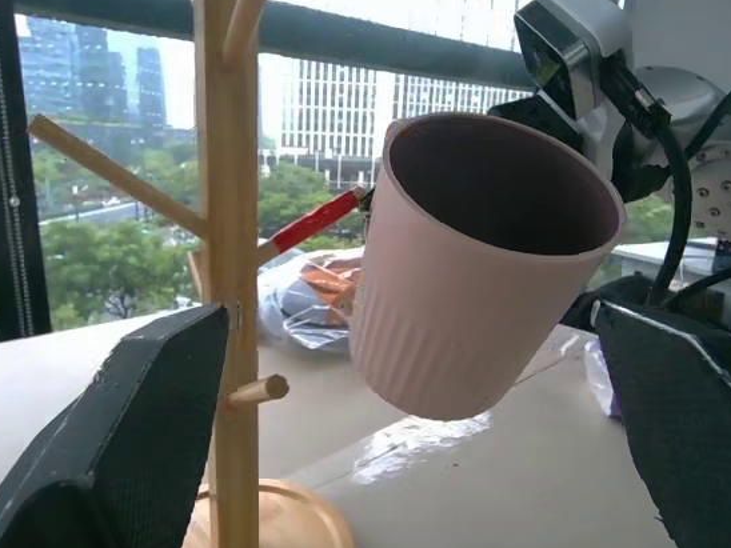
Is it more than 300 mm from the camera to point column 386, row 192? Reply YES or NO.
NO
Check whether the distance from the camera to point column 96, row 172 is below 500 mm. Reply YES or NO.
YES
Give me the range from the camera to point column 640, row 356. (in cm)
~8.6 cm
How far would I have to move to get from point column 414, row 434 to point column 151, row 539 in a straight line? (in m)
~0.399 m
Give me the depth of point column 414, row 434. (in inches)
~17.5 in
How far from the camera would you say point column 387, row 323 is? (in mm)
~192 mm
